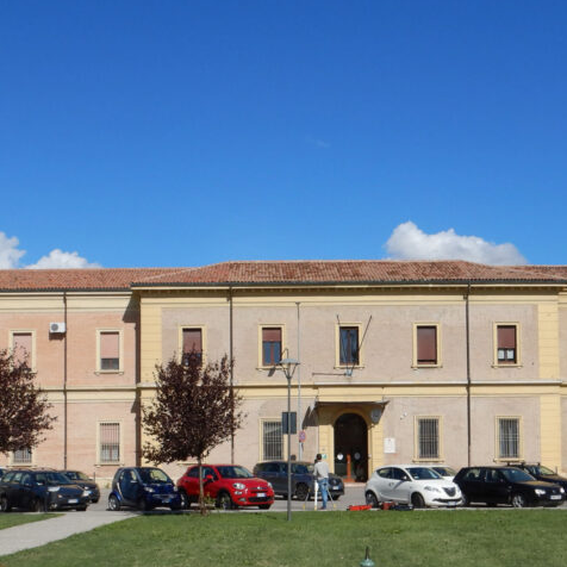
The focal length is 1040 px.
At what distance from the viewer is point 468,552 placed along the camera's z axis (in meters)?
17.1

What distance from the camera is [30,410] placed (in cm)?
3253

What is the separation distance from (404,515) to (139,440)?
60.8 feet

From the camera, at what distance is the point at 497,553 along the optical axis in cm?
1690

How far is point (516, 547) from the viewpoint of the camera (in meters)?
17.7

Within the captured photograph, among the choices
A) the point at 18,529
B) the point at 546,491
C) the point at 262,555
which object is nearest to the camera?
the point at 262,555

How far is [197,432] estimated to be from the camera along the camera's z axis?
3060cm

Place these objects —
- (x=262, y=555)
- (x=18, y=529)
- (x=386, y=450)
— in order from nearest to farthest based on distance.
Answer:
(x=262, y=555), (x=18, y=529), (x=386, y=450)

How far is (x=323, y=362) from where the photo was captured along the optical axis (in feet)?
138

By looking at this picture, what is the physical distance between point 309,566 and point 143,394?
28.0 metres

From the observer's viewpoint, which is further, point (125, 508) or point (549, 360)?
point (549, 360)

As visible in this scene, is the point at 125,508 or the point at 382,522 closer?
the point at 382,522

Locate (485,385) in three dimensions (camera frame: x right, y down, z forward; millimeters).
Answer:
(8111, 4109, 41445)

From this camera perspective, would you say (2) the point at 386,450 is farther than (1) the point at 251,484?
Yes

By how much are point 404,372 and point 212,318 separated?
8.04m

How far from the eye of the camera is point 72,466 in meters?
42.8

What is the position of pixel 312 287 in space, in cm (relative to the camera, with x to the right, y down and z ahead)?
(119, 19, 4217)

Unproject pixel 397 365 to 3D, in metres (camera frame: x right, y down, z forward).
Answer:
(4.60, 3.32, 41.92)

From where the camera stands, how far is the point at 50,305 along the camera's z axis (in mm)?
43959

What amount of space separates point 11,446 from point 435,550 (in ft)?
60.8

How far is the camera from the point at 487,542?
733 inches

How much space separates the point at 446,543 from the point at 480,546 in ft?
2.22

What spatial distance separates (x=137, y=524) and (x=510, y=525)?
8.32m
